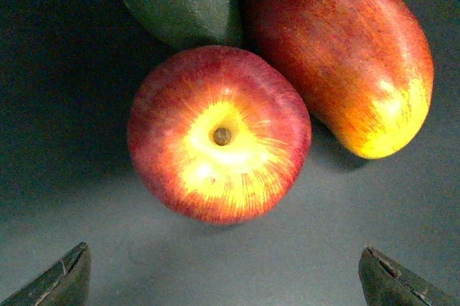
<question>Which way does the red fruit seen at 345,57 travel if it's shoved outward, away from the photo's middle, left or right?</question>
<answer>right</answer>
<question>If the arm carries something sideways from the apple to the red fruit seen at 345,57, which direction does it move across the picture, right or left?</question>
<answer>right</answer>
